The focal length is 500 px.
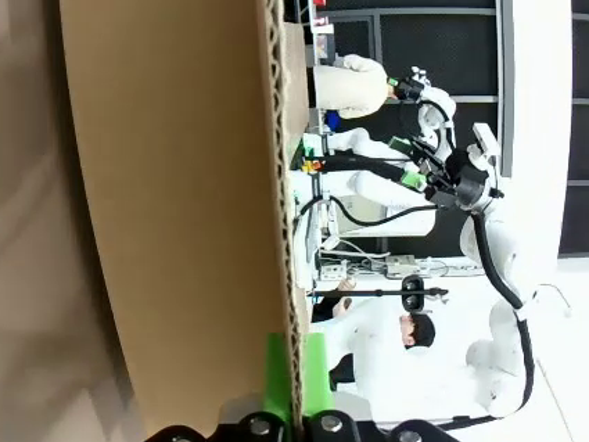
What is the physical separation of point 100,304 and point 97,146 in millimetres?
144

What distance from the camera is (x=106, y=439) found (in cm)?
29.2

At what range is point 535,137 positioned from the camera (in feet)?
15.13

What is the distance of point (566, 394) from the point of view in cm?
355.4

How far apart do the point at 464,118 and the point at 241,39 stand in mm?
5098

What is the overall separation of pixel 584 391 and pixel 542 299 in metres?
1.38

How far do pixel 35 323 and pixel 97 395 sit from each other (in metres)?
0.08

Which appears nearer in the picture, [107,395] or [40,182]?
[40,182]

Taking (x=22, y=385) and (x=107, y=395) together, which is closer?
(x=22, y=385)

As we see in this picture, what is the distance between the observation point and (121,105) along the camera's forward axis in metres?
0.19

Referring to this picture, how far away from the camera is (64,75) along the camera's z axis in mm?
265

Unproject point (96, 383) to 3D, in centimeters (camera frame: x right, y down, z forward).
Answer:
(-12.6, 10.2, 29.0)

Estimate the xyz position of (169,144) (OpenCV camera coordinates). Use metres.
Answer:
(-0.049, -0.030, 0.191)

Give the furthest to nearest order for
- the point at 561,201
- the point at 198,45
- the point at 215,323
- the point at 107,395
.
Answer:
the point at 561,201
the point at 107,395
the point at 215,323
the point at 198,45

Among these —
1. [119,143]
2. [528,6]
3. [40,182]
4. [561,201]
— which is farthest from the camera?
[561,201]

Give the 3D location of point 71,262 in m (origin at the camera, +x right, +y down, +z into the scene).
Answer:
(-0.130, 0.024, 0.273)

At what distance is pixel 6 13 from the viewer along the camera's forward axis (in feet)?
0.68

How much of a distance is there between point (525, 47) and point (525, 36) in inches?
4.28

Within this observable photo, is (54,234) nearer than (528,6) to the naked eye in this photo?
Yes

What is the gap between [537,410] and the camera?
11.409 ft

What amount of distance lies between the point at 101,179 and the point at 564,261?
5.94 m

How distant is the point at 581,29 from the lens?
420.0 centimetres

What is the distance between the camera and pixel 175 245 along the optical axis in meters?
0.21
